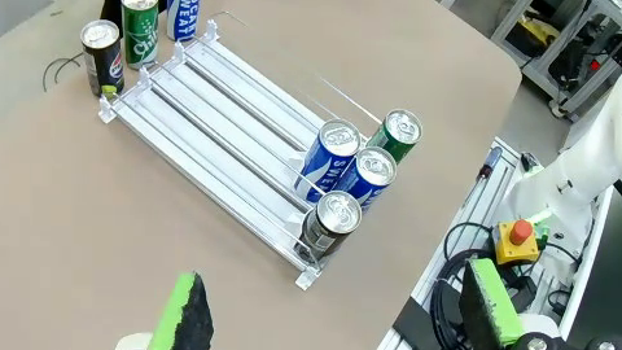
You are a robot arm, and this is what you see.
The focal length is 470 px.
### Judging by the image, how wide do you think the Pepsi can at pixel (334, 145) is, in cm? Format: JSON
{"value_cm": 4.9}

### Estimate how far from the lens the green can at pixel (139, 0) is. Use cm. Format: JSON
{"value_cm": 60.0}

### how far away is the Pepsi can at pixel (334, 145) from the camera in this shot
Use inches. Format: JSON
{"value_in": 21.4}

